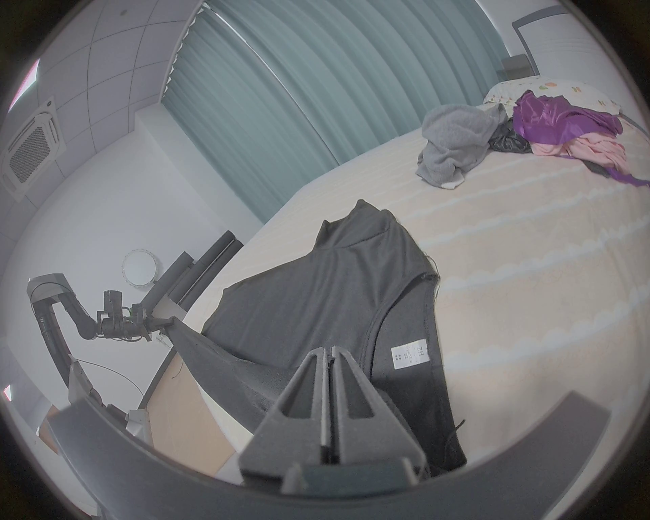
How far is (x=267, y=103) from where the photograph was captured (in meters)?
1.28

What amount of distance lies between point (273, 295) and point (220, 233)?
2.36 m

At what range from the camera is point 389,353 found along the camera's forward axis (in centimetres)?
14.4

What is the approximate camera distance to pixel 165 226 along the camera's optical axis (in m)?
1.74

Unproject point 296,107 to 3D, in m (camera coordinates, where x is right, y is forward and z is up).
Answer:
(-0.252, 1.249, 1.359)

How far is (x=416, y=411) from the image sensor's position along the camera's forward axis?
92 mm

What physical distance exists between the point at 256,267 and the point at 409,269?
50.9 cm

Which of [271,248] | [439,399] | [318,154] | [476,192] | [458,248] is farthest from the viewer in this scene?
[318,154]

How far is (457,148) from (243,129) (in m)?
2.13

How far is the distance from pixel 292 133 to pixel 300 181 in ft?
1.76

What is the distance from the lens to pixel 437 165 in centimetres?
25.7

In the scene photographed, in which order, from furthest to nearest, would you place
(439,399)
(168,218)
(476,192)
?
1. (168,218)
2. (476,192)
3. (439,399)

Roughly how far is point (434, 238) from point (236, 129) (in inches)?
90.04

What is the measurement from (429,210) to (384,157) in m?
0.56

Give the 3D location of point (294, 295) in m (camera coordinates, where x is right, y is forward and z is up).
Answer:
(-0.053, 0.308, -0.064)

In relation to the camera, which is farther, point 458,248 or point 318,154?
point 318,154

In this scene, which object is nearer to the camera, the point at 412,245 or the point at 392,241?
the point at 412,245

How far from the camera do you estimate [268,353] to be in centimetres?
23.1

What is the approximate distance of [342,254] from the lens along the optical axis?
12.05 inches

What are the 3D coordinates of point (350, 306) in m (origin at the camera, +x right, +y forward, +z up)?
(0.032, 0.211, -0.057)

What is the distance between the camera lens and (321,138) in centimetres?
141.4

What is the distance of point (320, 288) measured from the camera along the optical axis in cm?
27.7
